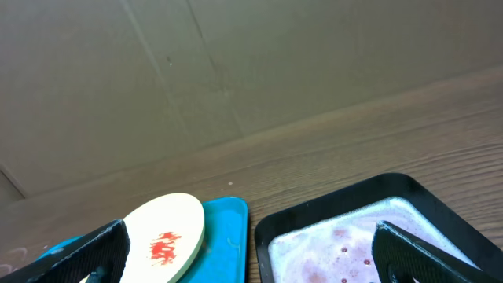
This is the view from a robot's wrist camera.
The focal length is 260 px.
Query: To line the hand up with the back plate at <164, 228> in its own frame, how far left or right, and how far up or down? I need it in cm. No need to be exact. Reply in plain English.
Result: In the tool frame, pointing the fingers straight at the back plate at <164, 228> calls for a shift of 14cm to the left and 22cm down.
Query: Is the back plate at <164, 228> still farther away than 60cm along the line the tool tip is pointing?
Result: No.
